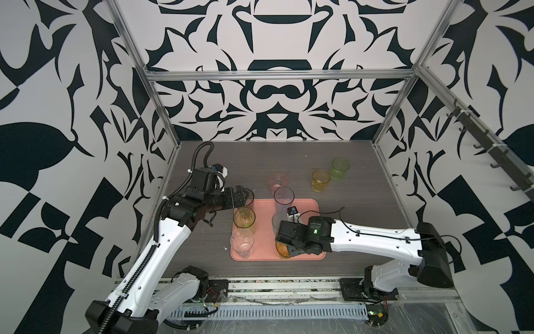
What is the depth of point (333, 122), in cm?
119.6
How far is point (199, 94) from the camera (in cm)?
104.4
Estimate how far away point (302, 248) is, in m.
0.572
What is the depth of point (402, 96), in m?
1.031
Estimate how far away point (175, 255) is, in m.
0.476
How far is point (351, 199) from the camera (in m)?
1.008
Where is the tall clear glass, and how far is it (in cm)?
(242, 243), 84.8 cm
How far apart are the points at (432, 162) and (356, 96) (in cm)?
45.8
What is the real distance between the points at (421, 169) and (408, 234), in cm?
62.4
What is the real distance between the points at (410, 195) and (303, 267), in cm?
61.4
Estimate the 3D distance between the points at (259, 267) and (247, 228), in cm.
18.1
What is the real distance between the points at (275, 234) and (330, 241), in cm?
15.1
